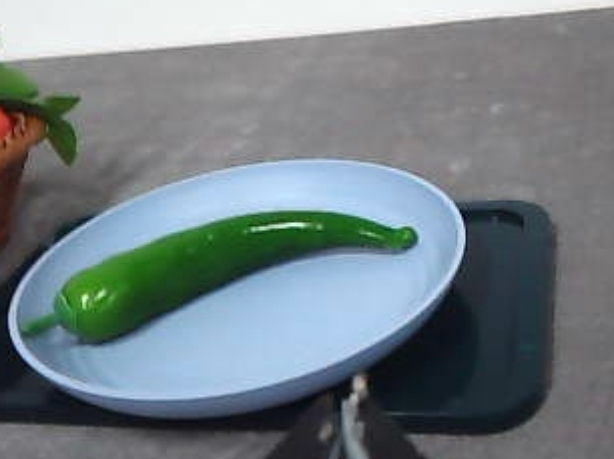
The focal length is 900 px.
A straight line from the pepper at (225, 263) to the dark tray at (498, 329) would be 13 cm long.
A straight line from pixel (179, 91) to pixel (508, 411) would be 46 cm long.
A straight line from pixel (490, 123) to the blue plate at (289, 351) would be 24 cm long.
A straight line from pixel (320, 293) to pixel (552, 171) would be 16 cm long.
A straight line from pixel (121, 27) to pixel (153, 401) would be 54 cm long.
In terms of distance to the camera, between pixel (179, 91) and the blue plate at (289, 351) the larger belongs to pixel (179, 91).
